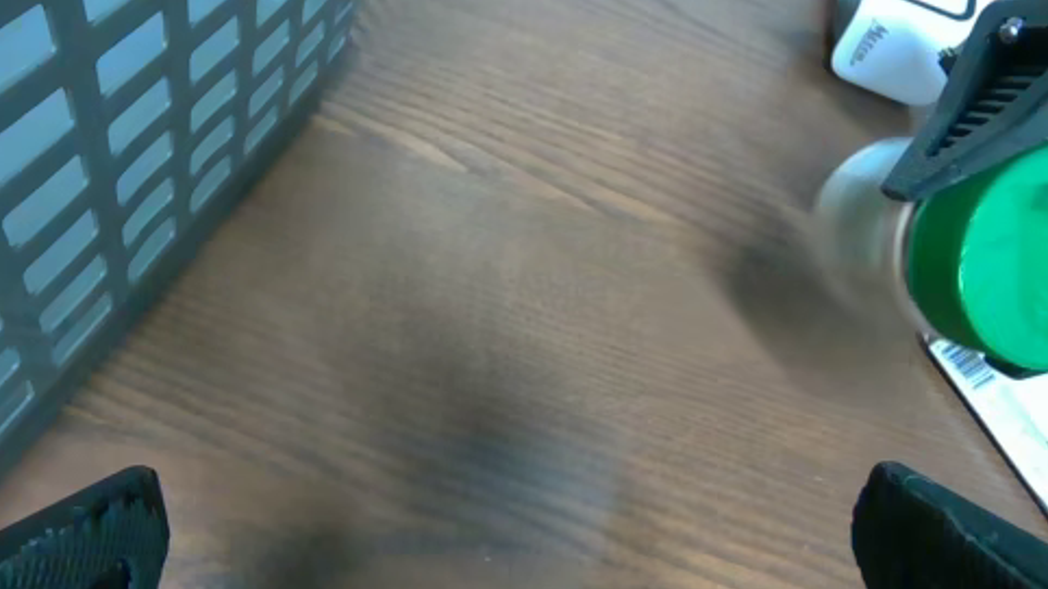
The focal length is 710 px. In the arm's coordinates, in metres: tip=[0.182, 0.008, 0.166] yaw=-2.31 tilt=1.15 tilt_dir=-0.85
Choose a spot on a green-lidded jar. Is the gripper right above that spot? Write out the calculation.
Green-lidded jar: at (1038, 248)
Where the gripper would land: below the picture
Gap right in the picture: about 0.159 m
Gap up in the picture: about 0.093 m
Picture right, in the arm's axes = (cos(yaw), sin(yaw)) = (cos(-2.31), sin(-2.31)) = (-0.674, -0.739)
Picture up, in the arm's axes = (-sin(yaw), cos(yaw)) = (0.739, -0.674)
Move = gap right * picture right + gap up * picture up = 0.159 * (-0.674, -0.739) + 0.093 * (0.739, -0.674) = (-0.038, -0.180) m
Goal = tip + move = (0.182, 0.008) + (-0.038, -0.180) = (0.144, -0.172) m
Length of the move = sqrt((-0.038)^2 + (-0.180)^2) = 0.184 m
Lined up (within 0.02 m)? 0.184 >= 0.02, so no
